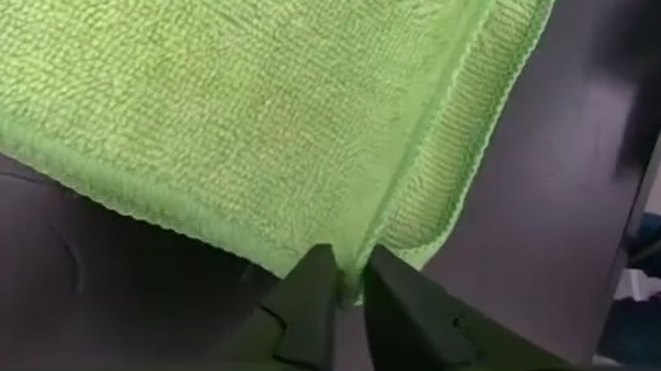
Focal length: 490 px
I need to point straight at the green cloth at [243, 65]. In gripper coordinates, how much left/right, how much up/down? Go 2.4 centimetres left and 4.3 centimetres up.
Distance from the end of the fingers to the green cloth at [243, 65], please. Close to 5.2 centimetres.
